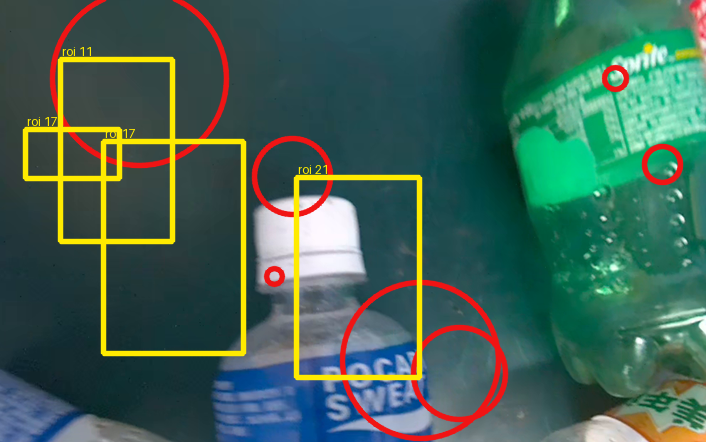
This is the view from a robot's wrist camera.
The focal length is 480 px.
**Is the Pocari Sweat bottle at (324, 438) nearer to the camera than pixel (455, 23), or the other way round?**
the Pocari Sweat bottle at (324, 438)

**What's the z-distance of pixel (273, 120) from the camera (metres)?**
0.187 m

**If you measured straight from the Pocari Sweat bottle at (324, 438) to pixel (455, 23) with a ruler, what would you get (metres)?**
0.159 m

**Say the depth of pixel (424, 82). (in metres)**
0.197 m

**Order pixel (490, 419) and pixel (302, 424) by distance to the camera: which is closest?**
pixel (302, 424)

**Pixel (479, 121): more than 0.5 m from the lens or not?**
no

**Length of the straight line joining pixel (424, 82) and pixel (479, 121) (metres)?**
0.026 m

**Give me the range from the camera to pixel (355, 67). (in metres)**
0.194 m

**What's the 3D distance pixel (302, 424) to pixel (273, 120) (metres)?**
0.110 m

